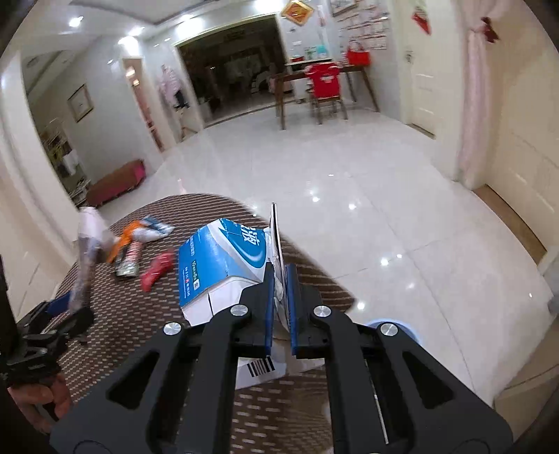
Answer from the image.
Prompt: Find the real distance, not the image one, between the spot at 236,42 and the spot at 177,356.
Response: Close to 18.7 ft.

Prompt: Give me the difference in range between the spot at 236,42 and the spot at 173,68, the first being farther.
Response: 2.0 ft more distance.

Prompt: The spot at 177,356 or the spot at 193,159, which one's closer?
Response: The spot at 177,356 is closest.

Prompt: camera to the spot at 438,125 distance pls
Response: 4.0 ft from the camera.

